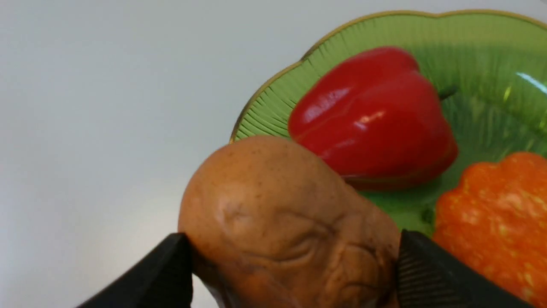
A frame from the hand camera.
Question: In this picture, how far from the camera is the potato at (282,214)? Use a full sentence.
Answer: The distance between the camera and the potato at (282,214) comes out to 10.4 centimeters.

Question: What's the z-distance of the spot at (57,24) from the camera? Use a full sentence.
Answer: The image puts the spot at (57,24) at a depth of 31.8 centimeters.

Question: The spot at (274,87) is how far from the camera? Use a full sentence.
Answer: The spot at (274,87) sits 25.5 centimeters from the camera.

